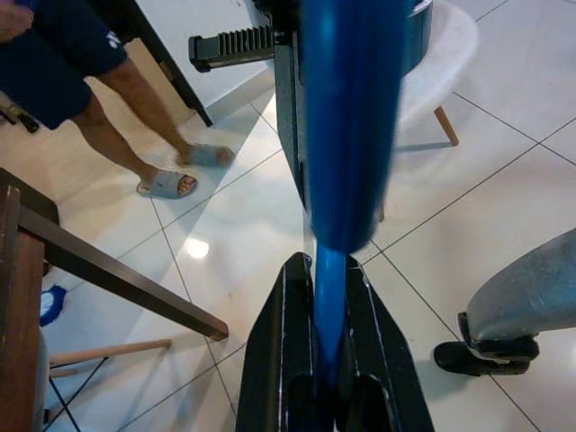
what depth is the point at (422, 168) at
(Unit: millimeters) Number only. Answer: 1174
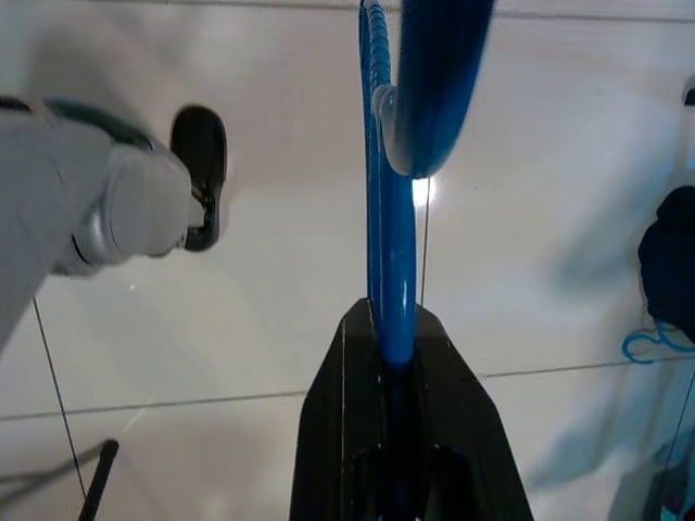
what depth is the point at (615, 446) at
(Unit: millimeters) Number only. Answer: 853
